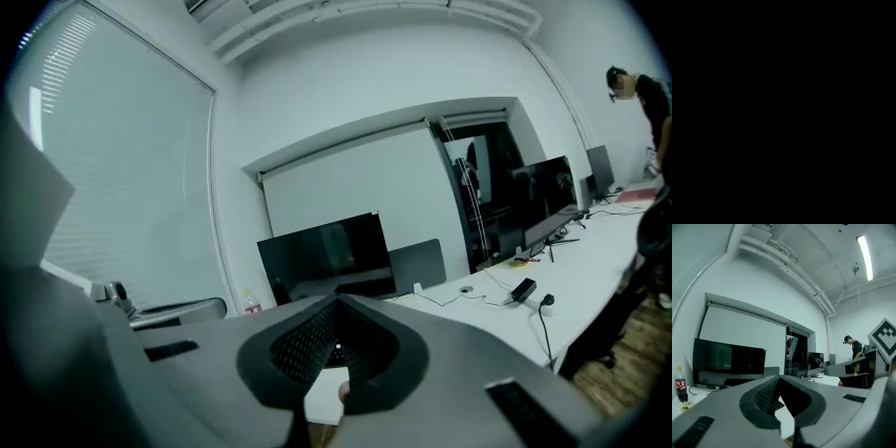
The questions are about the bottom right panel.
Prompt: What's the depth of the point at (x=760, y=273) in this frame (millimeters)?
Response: 1116 millimeters

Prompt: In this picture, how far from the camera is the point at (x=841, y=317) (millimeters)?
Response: 2260 millimeters

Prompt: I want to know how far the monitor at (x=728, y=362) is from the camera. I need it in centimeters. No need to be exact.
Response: 46 centimeters

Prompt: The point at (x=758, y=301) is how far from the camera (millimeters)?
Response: 965 millimeters

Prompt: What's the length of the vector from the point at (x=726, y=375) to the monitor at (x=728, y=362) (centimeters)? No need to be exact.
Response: 12 centimeters

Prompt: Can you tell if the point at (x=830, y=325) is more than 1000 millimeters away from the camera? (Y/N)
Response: Y

